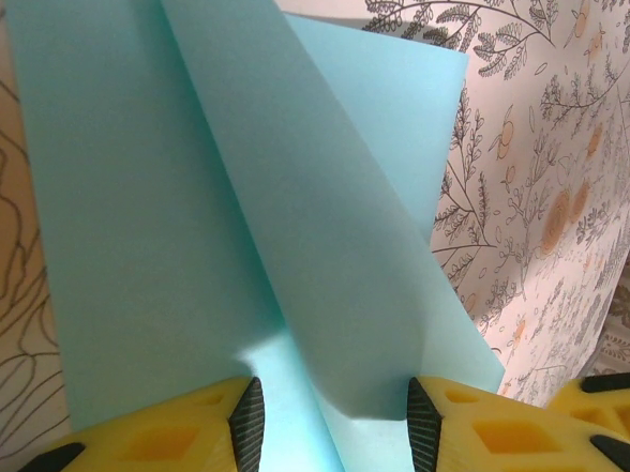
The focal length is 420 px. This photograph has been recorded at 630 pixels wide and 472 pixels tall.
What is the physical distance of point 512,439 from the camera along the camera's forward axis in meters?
0.069

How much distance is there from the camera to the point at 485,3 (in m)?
0.115

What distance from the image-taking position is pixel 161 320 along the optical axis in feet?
0.239

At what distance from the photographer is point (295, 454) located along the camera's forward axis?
11.2cm

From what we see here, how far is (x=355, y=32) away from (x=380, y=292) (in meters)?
0.053

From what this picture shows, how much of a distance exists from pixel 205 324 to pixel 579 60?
0.194 metres

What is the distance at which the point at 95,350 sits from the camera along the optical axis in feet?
0.218

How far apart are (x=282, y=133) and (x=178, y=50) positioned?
0.77 inches

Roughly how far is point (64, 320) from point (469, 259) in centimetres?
13.7

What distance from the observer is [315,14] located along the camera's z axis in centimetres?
7.7

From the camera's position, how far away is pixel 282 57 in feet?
0.218

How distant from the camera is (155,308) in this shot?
72 millimetres

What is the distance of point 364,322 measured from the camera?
9.0 centimetres

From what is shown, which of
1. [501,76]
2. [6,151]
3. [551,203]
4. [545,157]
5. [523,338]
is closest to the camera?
[6,151]

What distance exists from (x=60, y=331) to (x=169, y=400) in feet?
0.085

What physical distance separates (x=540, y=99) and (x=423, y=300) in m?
0.119

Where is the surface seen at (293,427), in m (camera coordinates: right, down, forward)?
(-0.006, 0.050, 0.108)

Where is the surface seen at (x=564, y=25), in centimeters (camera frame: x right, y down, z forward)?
(9.5, -8.1, 15.7)

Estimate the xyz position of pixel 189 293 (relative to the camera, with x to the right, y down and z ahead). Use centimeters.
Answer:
(-2.3, 1.0, 7.5)

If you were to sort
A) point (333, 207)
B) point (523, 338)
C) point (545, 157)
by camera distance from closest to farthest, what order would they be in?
point (333, 207) → point (545, 157) → point (523, 338)

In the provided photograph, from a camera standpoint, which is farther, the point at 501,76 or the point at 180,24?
the point at 501,76

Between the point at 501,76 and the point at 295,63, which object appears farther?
the point at 501,76
